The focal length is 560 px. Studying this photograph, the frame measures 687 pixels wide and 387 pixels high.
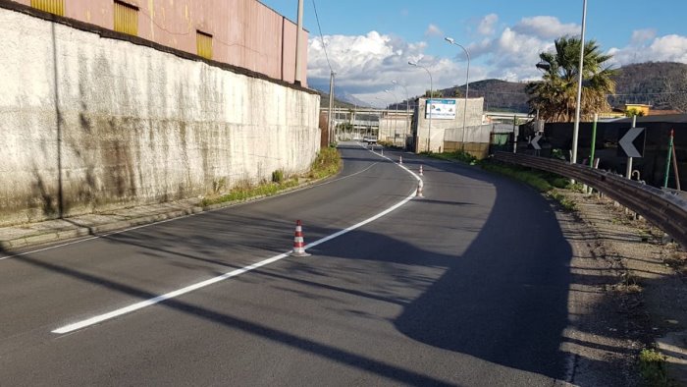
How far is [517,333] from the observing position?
17.6ft

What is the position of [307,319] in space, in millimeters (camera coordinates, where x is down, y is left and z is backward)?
(1254, 356, -5602)

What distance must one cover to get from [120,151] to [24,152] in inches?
106

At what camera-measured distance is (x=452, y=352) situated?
486cm

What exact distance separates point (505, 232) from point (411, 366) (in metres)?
7.36

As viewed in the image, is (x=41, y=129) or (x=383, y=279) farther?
(x=41, y=129)

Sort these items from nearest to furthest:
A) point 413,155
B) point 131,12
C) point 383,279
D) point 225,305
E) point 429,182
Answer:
point 225,305
point 383,279
point 131,12
point 429,182
point 413,155

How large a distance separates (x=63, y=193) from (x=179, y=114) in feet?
14.8

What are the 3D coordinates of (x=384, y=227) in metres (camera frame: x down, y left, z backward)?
(0.70, -0.84, -11.65)

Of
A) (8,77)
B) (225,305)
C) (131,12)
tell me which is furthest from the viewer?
(131,12)

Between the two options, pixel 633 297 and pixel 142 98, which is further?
pixel 142 98

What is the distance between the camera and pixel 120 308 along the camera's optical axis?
19.0ft

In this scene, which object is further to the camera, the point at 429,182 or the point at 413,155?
the point at 413,155

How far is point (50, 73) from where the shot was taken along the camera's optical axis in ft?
34.8

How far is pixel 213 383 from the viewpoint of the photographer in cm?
414

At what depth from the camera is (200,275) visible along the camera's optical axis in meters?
7.28

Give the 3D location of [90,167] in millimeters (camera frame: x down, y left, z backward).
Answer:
(-542, 5268, -11742)

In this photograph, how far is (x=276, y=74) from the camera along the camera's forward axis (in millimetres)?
27156

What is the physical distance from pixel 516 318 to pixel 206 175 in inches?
476

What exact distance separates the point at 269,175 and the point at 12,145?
38.3 ft

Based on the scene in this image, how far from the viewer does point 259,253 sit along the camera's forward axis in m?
8.73

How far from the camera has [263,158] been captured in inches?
808

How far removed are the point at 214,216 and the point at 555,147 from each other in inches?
746
